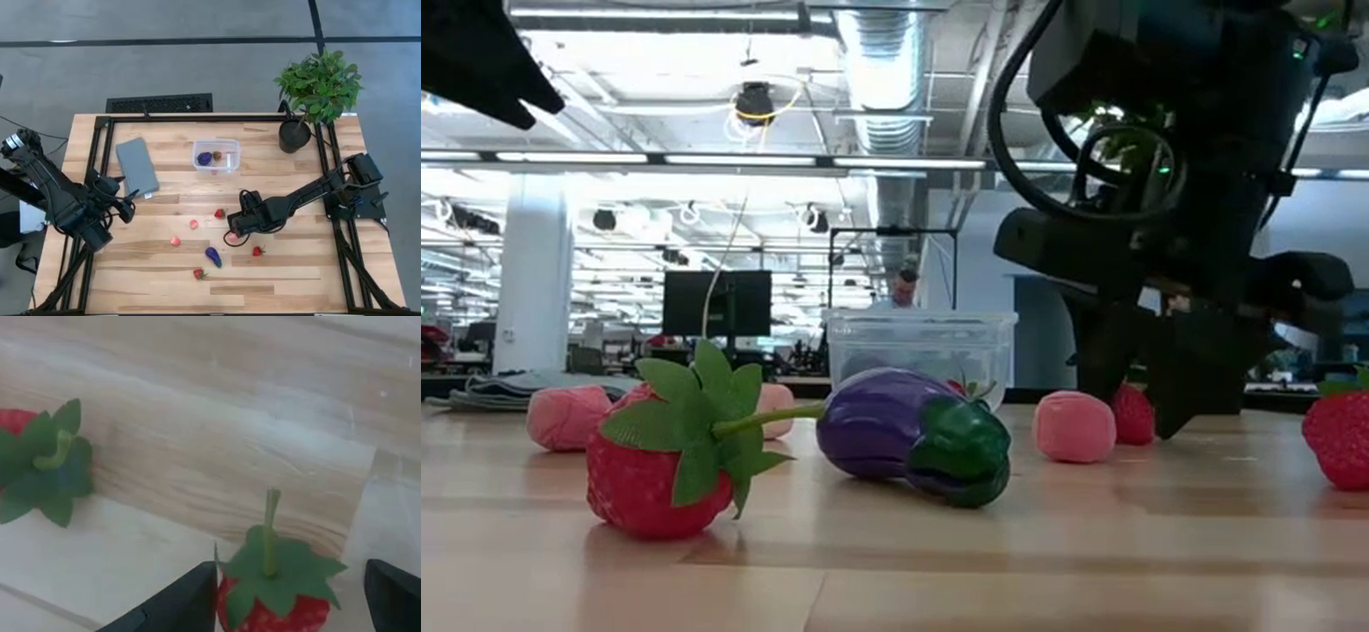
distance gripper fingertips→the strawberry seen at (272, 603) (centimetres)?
1.4 cm
